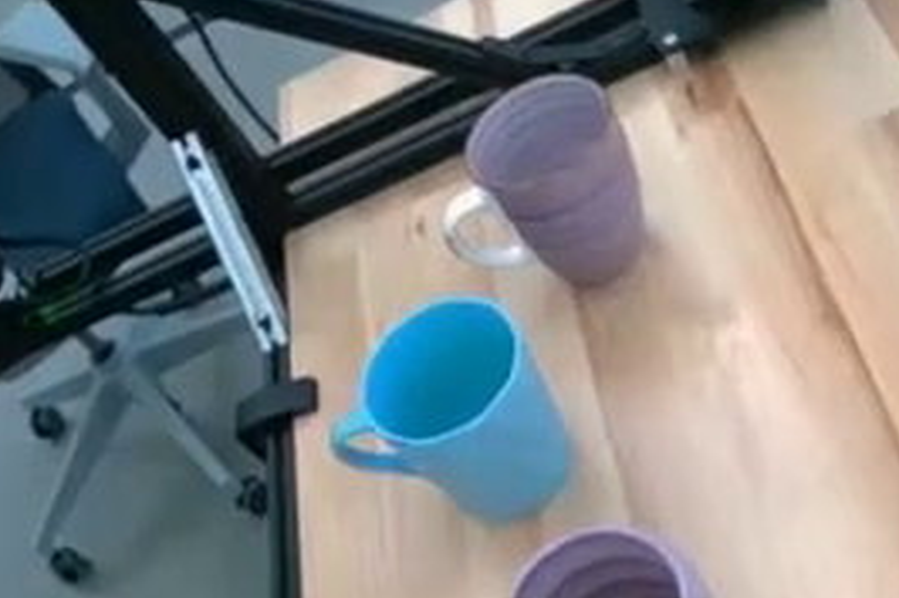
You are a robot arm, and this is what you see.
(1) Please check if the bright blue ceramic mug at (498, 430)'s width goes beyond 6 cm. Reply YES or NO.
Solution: YES
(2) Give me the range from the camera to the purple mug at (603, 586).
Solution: 48.0 cm
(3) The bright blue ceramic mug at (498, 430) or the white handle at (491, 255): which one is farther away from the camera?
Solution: the white handle
